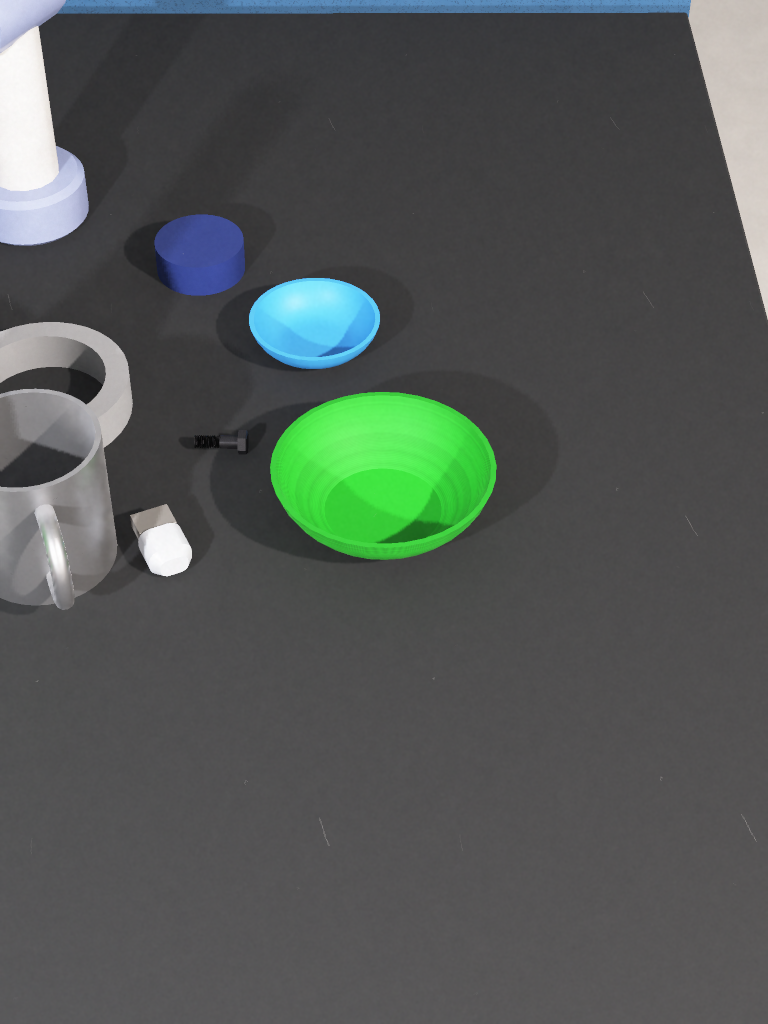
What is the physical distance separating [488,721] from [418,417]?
20.2 cm

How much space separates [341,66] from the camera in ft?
4.387

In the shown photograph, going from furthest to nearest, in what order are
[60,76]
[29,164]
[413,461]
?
1. [60,76]
2. [29,164]
3. [413,461]

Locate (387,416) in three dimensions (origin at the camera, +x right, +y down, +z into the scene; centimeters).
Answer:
(0.2, -5.4, 102.3)

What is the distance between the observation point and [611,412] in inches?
41.92

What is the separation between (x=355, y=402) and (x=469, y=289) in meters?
0.168

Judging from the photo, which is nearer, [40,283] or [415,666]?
[415,666]

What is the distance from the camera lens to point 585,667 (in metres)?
0.925

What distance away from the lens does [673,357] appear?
3.612 ft

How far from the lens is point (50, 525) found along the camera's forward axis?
0.891 metres

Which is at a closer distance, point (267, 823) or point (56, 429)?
point (267, 823)

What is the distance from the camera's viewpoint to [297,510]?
38.52 inches

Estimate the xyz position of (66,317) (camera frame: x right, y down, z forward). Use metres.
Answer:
(-0.199, -0.122, 1.125)

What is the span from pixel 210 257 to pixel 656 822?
47.9 centimetres

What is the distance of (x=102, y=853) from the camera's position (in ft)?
2.763

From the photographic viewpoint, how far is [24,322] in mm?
1121

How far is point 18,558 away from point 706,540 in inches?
14.66
